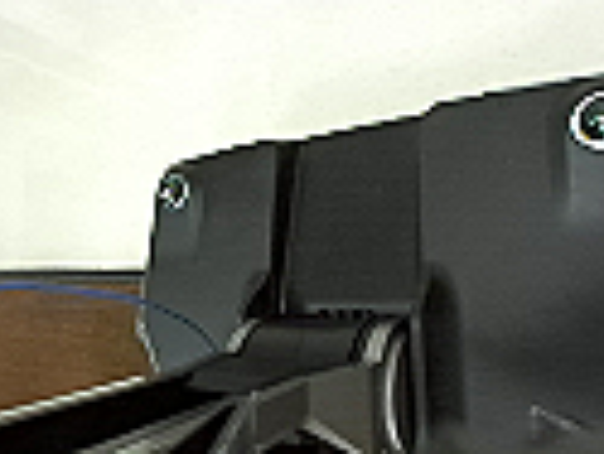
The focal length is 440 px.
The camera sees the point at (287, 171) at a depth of 59 centimeters.
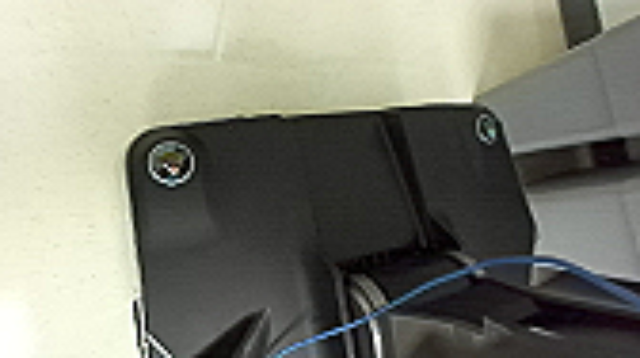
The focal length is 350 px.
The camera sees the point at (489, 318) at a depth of 31 centimeters.
